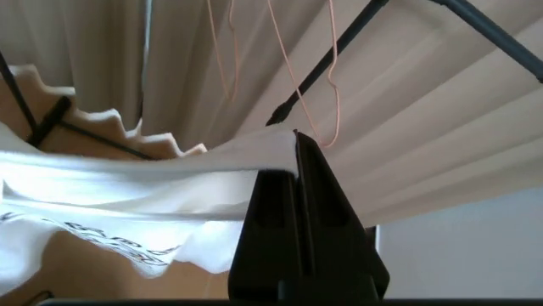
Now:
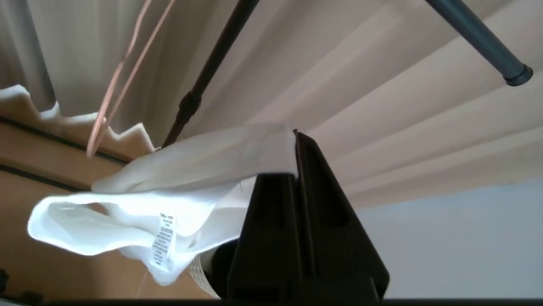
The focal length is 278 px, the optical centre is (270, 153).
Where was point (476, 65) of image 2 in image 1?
[512, 74]
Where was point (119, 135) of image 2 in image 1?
[184, 153]
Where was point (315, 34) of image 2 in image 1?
[373, 56]
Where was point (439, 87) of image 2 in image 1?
[479, 95]
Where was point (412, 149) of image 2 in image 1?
[456, 153]
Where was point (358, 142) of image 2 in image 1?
[405, 148]
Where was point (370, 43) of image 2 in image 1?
[419, 61]
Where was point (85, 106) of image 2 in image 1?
[161, 126]
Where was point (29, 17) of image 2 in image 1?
[145, 55]
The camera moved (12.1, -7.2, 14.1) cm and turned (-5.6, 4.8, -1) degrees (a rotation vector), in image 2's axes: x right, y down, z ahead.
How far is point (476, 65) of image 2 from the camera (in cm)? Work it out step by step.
In image 1: (512, 74)
Lens distortion: small
Without the rotation = (512, 74) rotated by (5.6, -4.8, 1) degrees = (482, 54)
Parallax in y = 54 - 65 = -11 px
Pixels from centre = 54 - 153 = -99 px
Depth = (focal length * move down - pixels from centre * move ahead) / parallax = (278 * (-7.2) - (-99) * 14.1) / (-11) = (-2001.6 - (-1395.9)) / (-11) = -605.7 / (-11) = 55.1 cm
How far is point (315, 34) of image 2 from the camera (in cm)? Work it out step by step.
In image 1: (373, 56)
Lens distortion: small
Without the rotation = (373, 56) rotated by (5.6, -4.8, 1) degrees = (353, 29)
Parallax in x = 353 - 315 = 38 px
Pixels from centre = 353 - 270 = 83 px
Depth = (focal length * move right - pixels from centre * move ahead) / parallax = (278 * 12.1 - 83 * 14.1) / 38 = (3363.8 - 1170.3) / 38 = 2193.5 / 38 = 57.7 cm
